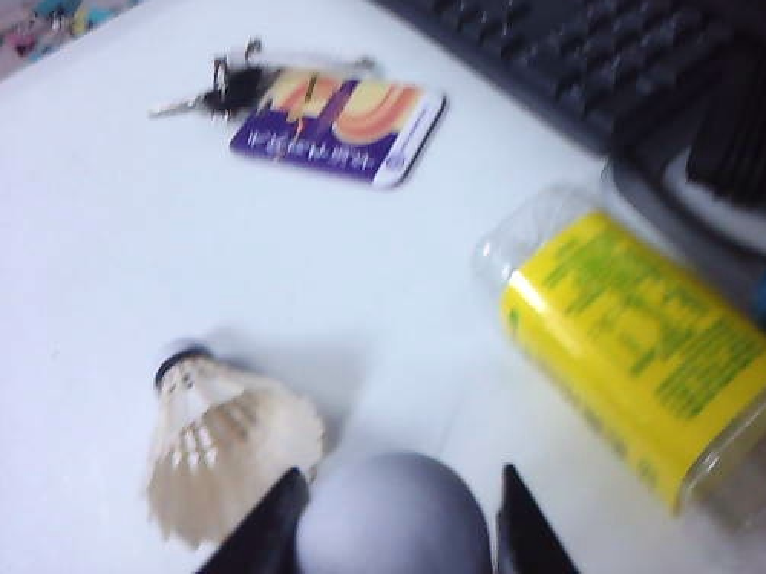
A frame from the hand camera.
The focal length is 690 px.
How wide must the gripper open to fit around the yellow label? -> 5.7 cm
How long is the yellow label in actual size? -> 8.1 cm
